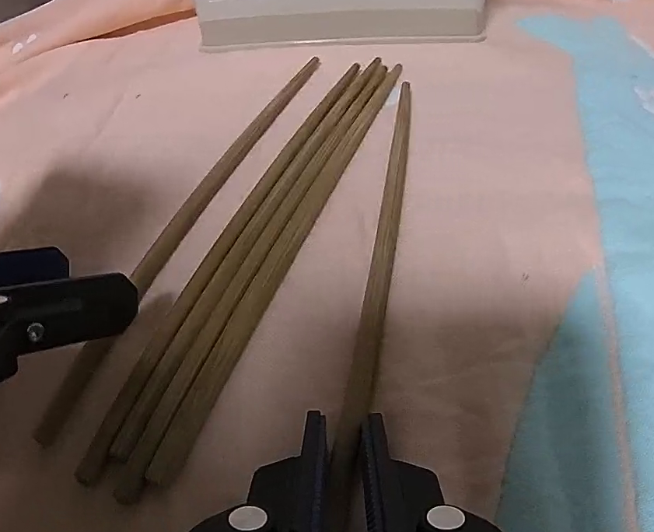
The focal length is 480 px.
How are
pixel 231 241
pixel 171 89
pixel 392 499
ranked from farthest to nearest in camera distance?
pixel 171 89 > pixel 231 241 > pixel 392 499

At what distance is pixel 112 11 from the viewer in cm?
32.7

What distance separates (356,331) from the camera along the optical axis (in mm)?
147

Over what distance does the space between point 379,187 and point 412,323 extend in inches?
2.56

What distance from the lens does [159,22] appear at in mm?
344

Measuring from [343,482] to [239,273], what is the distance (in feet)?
0.262

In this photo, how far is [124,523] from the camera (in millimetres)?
112

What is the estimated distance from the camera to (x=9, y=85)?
309mm

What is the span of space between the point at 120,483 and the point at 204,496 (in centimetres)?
2.6

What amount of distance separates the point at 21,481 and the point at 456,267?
16.3 cm

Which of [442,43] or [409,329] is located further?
[442,43]

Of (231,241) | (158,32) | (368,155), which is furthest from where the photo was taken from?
(158,32)

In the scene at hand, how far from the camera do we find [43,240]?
19.0cm

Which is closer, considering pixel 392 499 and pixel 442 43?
pixel 392 499

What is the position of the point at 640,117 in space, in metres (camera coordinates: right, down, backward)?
(0.175, -0.088, -0.220)

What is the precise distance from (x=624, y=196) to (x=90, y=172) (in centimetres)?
25.1

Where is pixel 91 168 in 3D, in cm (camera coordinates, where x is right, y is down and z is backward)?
(-12.0, -5.2, -22.1)

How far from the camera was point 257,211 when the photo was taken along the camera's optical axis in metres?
0.184

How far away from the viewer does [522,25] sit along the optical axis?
0.303 meters

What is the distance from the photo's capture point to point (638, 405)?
0.396 ft

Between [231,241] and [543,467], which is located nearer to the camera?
[543,467]

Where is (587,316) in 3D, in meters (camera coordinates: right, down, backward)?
(0.087, 0.015, -0.143)

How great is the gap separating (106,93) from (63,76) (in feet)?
0.239
